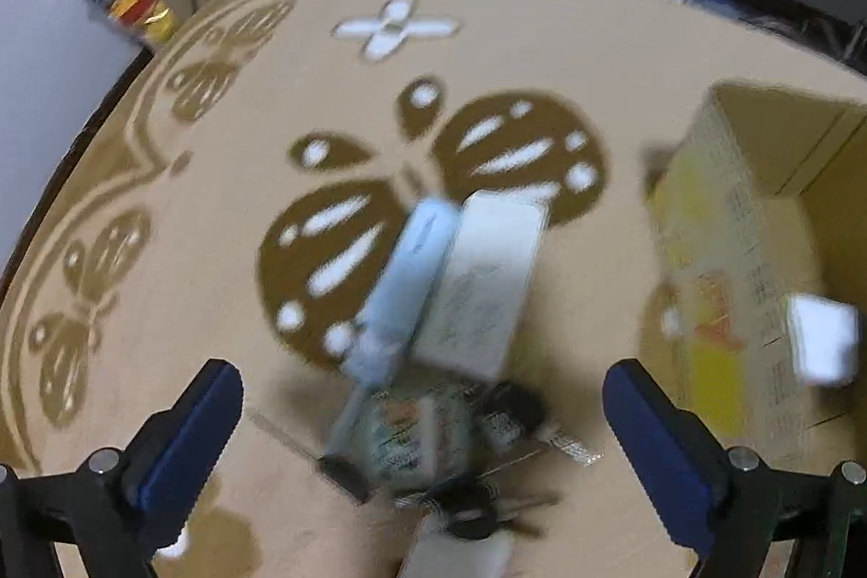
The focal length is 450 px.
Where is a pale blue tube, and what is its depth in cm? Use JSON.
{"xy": [408, 279], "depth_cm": 24.9}
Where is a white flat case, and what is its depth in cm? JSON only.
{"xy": [487, 285], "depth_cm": 24.9}
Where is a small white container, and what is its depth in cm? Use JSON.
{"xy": [452, 571], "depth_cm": 17.6}
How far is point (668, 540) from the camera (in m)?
0.183
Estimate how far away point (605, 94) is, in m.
0.319
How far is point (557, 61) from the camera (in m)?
0.341
